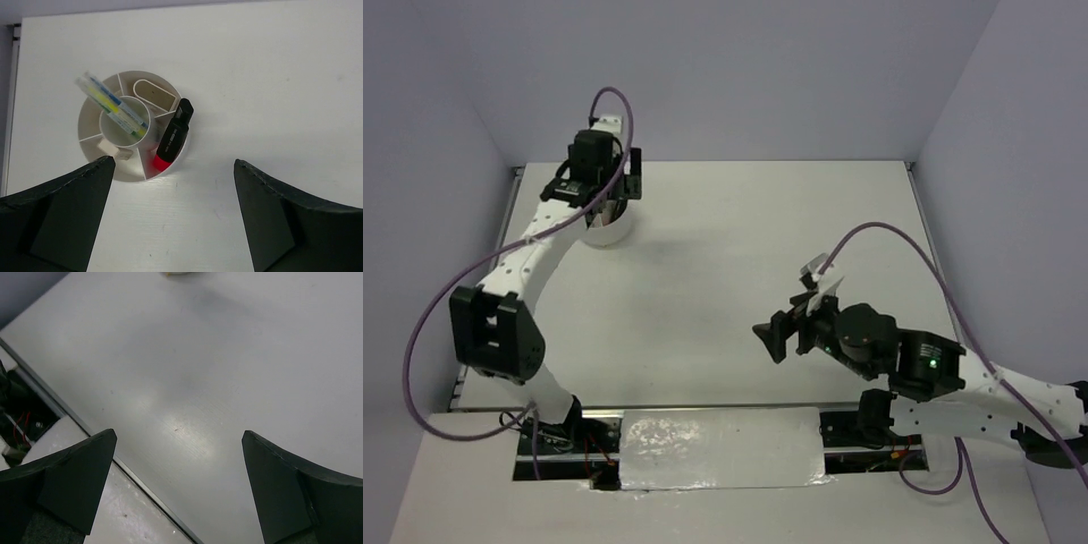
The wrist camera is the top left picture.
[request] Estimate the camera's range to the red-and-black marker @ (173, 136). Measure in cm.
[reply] 27.0cm from the camera.
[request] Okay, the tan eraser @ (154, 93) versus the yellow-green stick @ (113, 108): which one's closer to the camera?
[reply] I'd say the yellow-green stick.
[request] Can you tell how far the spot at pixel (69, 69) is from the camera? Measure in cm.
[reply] It's roughly 41.3cm from the lens.
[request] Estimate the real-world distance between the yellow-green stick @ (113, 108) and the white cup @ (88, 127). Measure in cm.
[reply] Roughly 6.6cm.
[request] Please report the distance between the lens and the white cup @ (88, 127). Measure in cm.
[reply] Close to 29.9cm.
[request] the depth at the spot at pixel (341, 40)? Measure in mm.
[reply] The camera is 368mm from the spot at pixel (341, 40).
